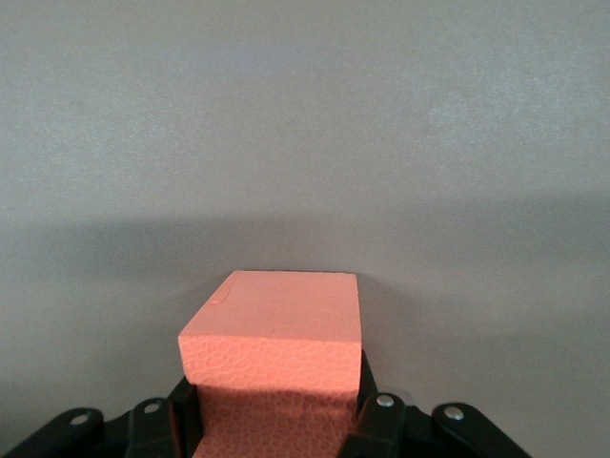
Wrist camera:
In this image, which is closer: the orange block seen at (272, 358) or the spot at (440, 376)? The orange block seen at (272, 358)
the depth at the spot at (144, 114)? Around 0.174 meters
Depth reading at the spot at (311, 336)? Around 0.120 meters
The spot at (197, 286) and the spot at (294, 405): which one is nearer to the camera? The spot at (294, 405)
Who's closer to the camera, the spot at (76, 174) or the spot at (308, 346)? The spot at (308, 346)
